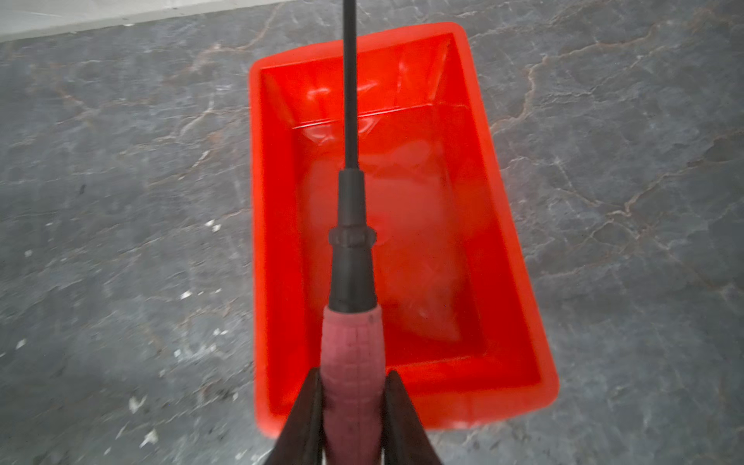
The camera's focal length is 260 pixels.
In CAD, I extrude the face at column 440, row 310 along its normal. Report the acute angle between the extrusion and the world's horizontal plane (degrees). 90 deg
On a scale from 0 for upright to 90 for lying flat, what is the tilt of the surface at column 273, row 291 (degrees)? 4 deg
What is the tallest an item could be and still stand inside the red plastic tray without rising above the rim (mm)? 58 millimetres
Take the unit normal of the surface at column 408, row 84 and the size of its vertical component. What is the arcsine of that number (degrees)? 0 deg
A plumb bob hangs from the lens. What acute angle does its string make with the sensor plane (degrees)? 76 deg
